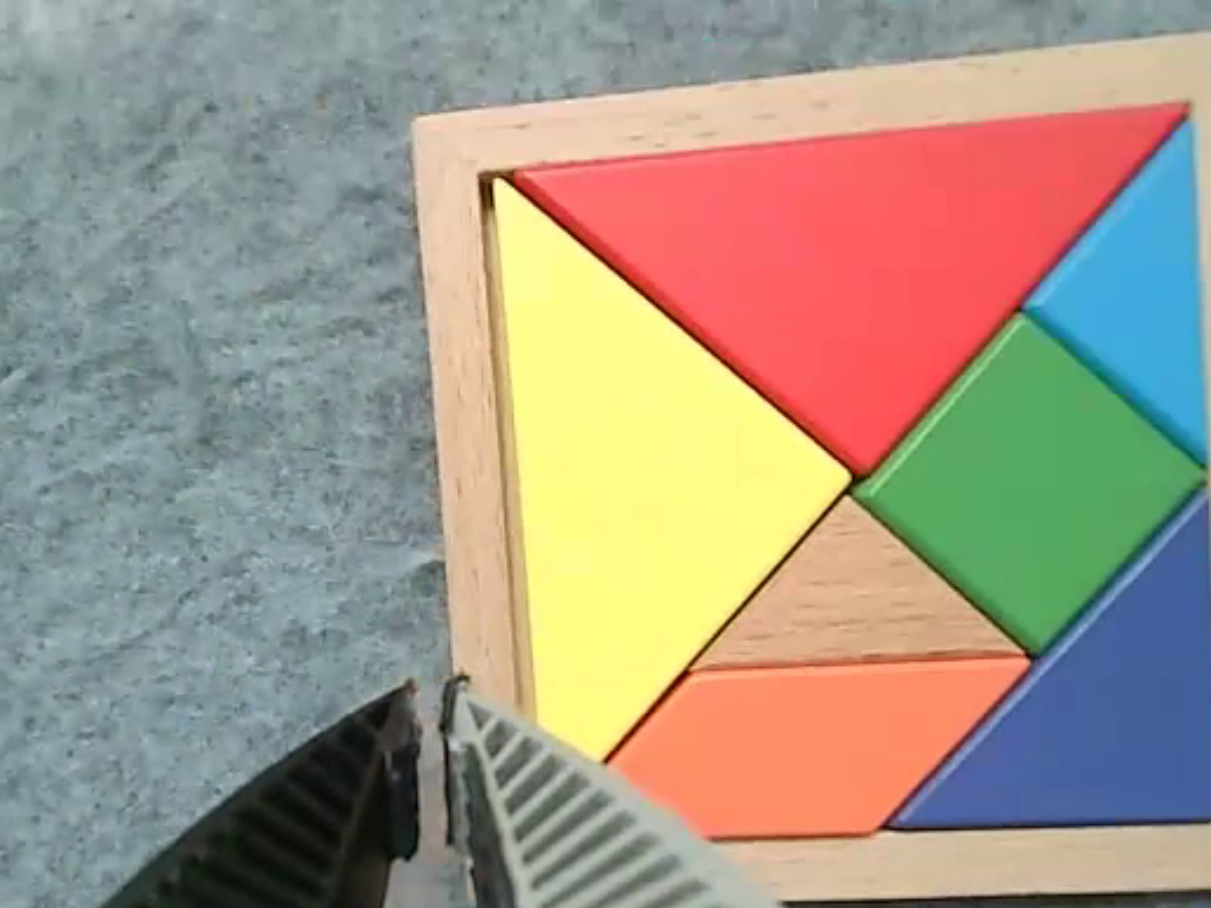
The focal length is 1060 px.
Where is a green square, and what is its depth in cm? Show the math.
Location: (1031, 472)
Opposite edges: (946, 575), (1113, 394)
Size in pixels = sqrt((1113 - 946)^2 + (575 - 394)^2) = 246 px
Actual size ≈ 3.4 cm
Depth = focal length * actual size / size in pixels = 1060 * 3.4 / 246 = 14.7 cm
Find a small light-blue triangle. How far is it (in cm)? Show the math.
Location: (1146, 261)
Opposite edges: (1028, 301), (1199, 293)
Size in pixels = sqrt((1199 - 1028)^2 + (301 - 293)^2) = 171 px
Actual size ≈ 2.3 cm
Depth = focal length * actual size / size in pixels = 1060 * 2.3 / 171 = 14.3 cm
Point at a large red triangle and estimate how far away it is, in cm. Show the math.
Location: (855, 235)
Opposite edges: (847, 136), (879, 459)
Size in pixels = sqrt((879 - 847)^2 + (459 - 136)^2) = 325 px
Actual size ≈ 4.6 cm
Depth = focal length * actual size / size in pixels = 1060 * 4.6 / 325 = 15.0 cm
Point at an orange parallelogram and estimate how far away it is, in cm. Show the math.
Location: (806, 740)
Opposite edges: (815, 665), (823, 837)
Size in pixels = sqrt((823 - 815)^2 + (837 - 665)^2) = 172 px
Actual size ≈ 2.5 cm
Depth = focal length * actual size / size in pixels = 1060 * 2.5 / 172 = 15.4 cm
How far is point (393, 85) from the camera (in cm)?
16.6
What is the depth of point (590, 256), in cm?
15.6
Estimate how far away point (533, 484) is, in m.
0.16
